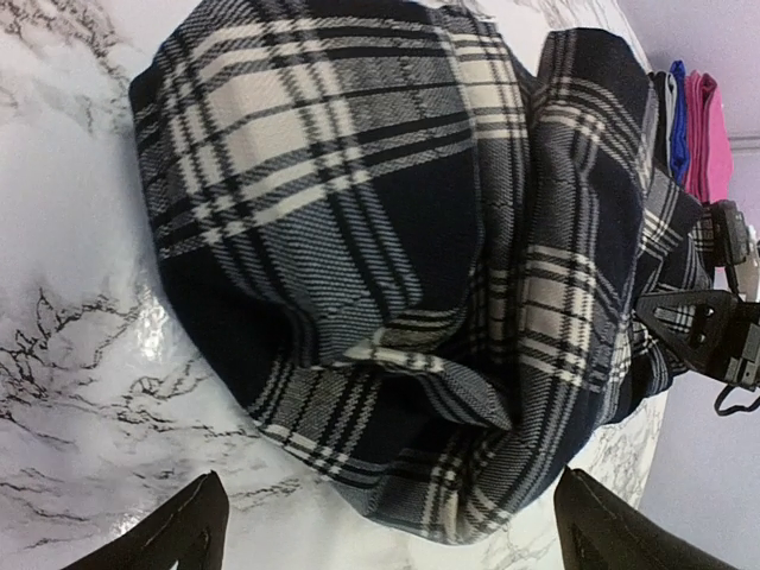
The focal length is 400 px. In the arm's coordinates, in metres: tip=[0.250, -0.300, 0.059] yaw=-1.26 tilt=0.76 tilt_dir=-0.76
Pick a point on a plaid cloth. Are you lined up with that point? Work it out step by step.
Plaid cloth: at (412, 232)
Spot straight below the gripper: (332, 461)
Gap right in the picture ≈ 0.005 m
Gap up in the picture ≈ 0.067 m
Picture right, in the arm's axes = (cos(yaw), sin(yaw)) = (cos(-1.26), sin(-1.26)) = (0.306, -0.952)
Picture up, in the arm's axes = (-sin(yaw), cos(yaw)) = (0.952, 0.306)
Move = gap right · picture right + gap up · picture up = 0.005 · (0.306, -0.952) + 0.067 · (0.952, 0.306) = (0.065, 0.016) m
Target = tip + move = (0.250, -0.300) + (0.065, 0.016) = (0.315, -0.284) m
Distance to move = √(0.065² + 0.016²) = 0.067 m
Lined up (within 0.02 m)? 0.067 ≥ 0.02, so no
